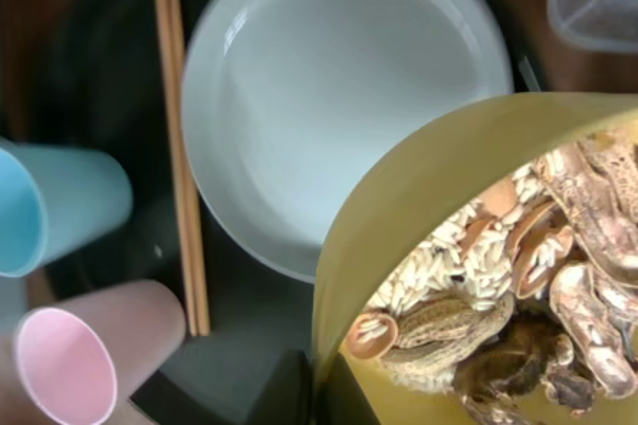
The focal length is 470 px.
Operator: Would it be wrong to say the pink cup near (84, 352) is in the left half of the picture?
Robot: no
Operator: If the robot grabbed at the view's centre and missed the light-blue cup near (39, 197), which way should the next attempt move, right or left?
Robot: left
Operator: After a vertical flip (top swapped with bottom), which half of the image would the light-blue cup near (39, 197) be in, left or right?
Robot: left
